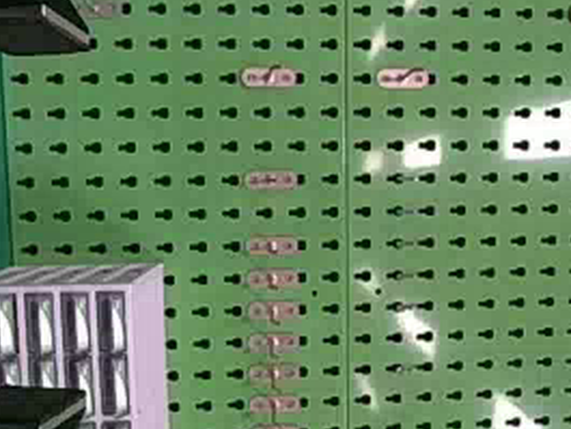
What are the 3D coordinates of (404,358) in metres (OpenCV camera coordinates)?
(0.188, 0.228, 0.721)

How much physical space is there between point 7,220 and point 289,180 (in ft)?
1.365

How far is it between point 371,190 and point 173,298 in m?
0.341

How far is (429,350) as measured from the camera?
72.1 cm

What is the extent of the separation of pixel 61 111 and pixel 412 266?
57.5 cm

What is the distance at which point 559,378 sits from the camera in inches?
28.63

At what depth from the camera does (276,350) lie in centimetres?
71.8

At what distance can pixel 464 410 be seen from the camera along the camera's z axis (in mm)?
729

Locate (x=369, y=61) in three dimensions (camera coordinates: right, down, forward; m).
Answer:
(0.126, -0.227, 0.687)

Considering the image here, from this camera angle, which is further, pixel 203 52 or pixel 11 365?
pixel 203 52

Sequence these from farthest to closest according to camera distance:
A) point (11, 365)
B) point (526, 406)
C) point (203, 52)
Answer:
point (526, 406), point (203, 52), point (11, 365)

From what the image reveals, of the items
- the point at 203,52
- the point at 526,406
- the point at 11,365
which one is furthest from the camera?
the point at 526,406

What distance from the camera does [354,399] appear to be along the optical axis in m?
0.725

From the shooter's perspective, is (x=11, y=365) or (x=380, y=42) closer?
(x=11, y=365)

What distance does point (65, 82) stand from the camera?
686 millimetres

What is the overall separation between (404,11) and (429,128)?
0.175 meters

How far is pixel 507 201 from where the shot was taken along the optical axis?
27.73 inches

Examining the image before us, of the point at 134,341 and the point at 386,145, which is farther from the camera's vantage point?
the point at 386,145

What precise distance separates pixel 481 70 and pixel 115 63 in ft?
1.779

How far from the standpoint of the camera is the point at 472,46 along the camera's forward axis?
686 millimetres

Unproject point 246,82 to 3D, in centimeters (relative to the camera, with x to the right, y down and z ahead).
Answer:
(-5.5, -19.2, 68.4)

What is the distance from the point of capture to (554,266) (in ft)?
2.337

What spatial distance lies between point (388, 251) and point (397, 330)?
0.127 metres
